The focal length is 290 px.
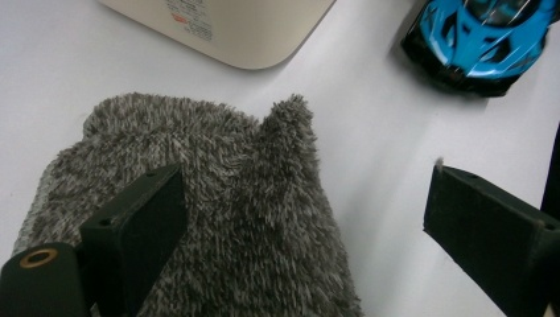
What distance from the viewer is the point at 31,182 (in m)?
0.161

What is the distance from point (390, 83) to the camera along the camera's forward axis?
183 mm

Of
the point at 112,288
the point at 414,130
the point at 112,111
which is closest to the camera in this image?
the point at 112,288

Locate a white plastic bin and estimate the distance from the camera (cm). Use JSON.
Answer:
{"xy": [238, 33], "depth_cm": 14.7}

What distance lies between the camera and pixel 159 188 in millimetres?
78

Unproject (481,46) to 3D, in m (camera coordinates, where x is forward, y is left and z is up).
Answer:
(0.160, -0.113, 0.063)

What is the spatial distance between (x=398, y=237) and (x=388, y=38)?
13.3 centimetres

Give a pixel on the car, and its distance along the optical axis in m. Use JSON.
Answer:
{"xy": [482, 40], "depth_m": 0.159}

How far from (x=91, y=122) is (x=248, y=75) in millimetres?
94

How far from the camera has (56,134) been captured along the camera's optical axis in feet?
0.564

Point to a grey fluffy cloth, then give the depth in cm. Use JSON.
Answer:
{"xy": [218, 198], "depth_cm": 12.5}

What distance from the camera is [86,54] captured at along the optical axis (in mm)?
194

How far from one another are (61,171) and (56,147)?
0.060 meters

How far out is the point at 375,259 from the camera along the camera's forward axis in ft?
0.474

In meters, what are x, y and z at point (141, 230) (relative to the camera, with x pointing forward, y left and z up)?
(0.069, 0.034, -0.017)

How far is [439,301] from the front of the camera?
0.450 ft

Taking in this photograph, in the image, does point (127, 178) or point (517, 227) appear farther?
point (127, 178)

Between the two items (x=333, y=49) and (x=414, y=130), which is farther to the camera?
(x=333, y=49)

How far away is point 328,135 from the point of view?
170 millimetres

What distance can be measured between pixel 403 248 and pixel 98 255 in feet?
0.444
